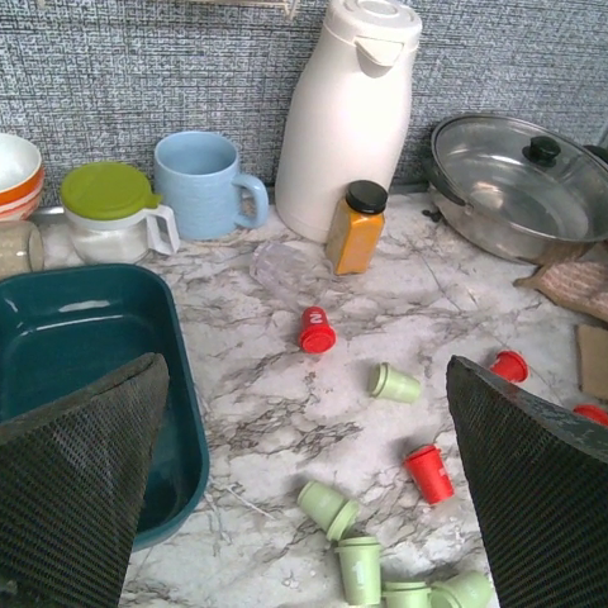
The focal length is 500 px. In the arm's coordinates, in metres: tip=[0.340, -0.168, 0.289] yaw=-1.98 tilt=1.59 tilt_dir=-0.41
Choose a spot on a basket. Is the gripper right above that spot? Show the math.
Basket: at (58, 343)
Spot straight below the gripper: (229, 579)
Offset right in the image ≈ -0.175 m
Offset up in the image ≈ 0.186 m
Image right, in the arm's axes = (cos(yaw), sin(yaw)) = (cos(-1.98), sin(-1.98)) = (-0.398, -0.917)
Image up, in the arm's axes = (-sin(yaw), cos(yaw)) = (0.917, -0.398)
Move = offset right × image right + offset up × image up = -0.175 × (-0.398, -0.917) + 0.186 × (0.917, -0.398) = (0.240, 0.086) m
Target = tip + move = (0.340, -0.168) + (0.240, 0.086) = (0.580, -0.082) m
Distance to move = √(0.240² + 0.086²) = 0.255 m
Lined up (within 0.02 m)? 0.255 ≥ 0.02, so no
